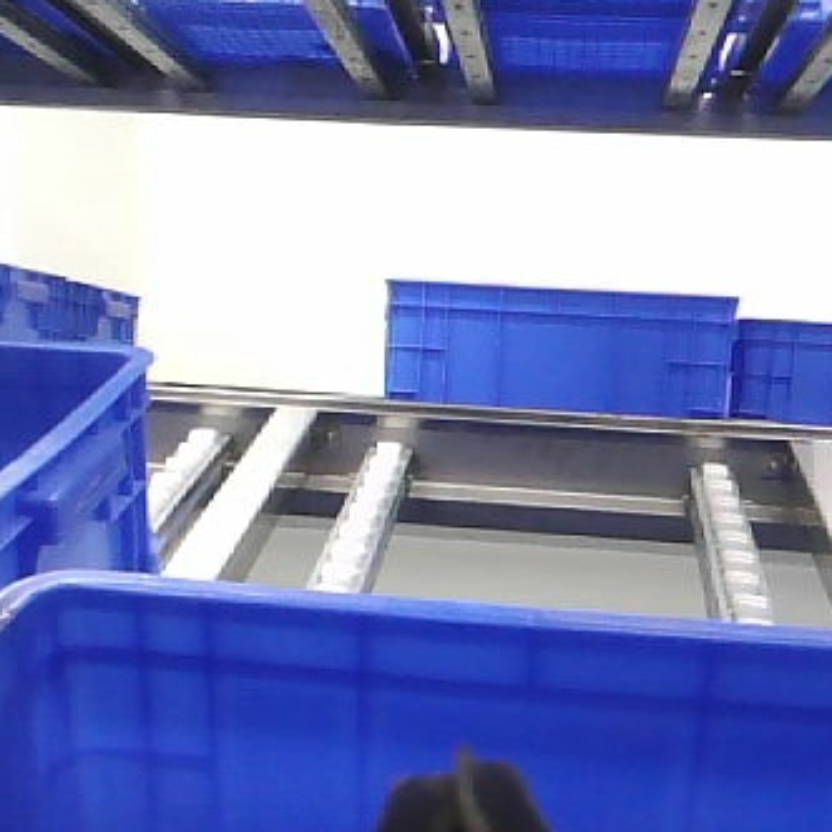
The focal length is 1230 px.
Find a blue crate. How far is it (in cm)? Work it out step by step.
Position in the image: (486, 345)
Edges: (389, 339), (730, 358)
Size in the image = √((730 − 389)² + (358 − 339)²) = 342 px
Real size ≈ 41.9 cm
Depth = focal length × real size ÷ size in the image = 1230 × 41.9 ÷ 342 = 150.7 cm
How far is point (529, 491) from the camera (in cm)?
118.2
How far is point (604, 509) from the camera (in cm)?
116.4
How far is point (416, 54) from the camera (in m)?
1.938
